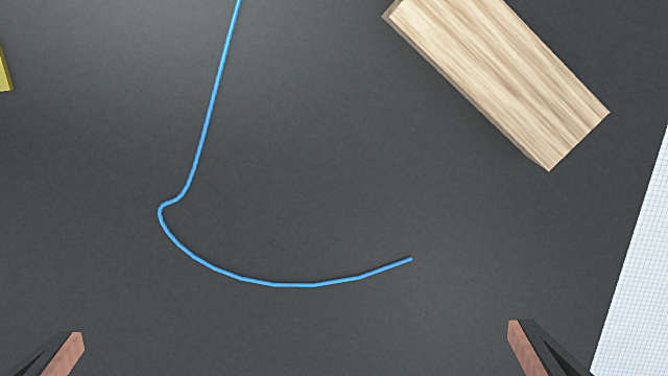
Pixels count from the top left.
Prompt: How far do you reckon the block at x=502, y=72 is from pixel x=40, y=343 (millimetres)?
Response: About 422 mm

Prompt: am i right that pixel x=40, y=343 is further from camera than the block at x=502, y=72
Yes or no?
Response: Yes

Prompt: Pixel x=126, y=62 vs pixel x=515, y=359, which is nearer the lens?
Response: Pixel x=126, y=62

